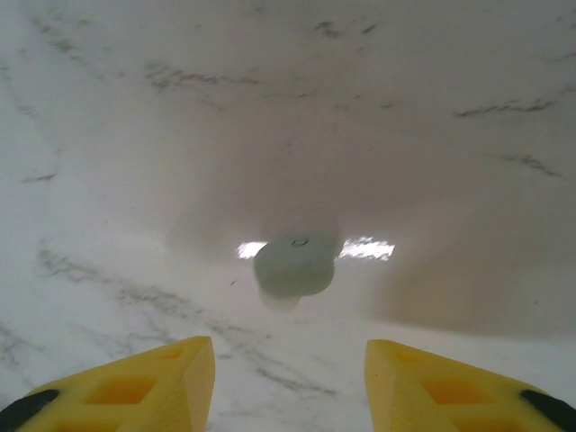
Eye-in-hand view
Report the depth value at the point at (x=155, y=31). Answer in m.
approximately 0.084m

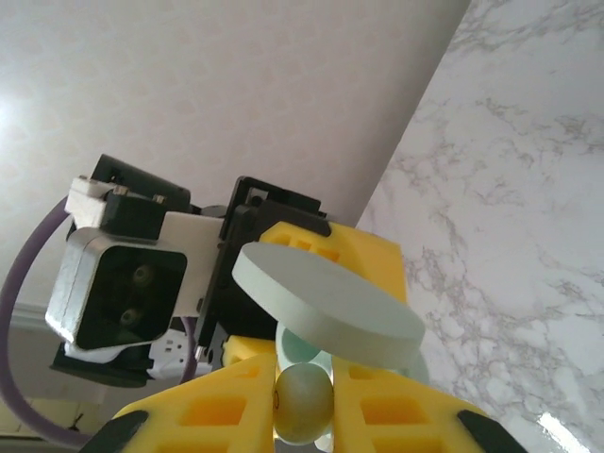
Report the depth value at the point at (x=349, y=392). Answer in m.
approximately 0.070m

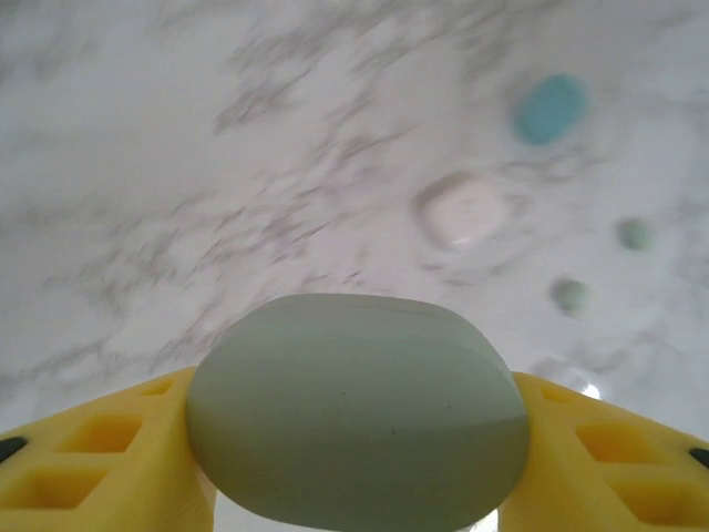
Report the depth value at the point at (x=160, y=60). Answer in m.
approximately 0.321m

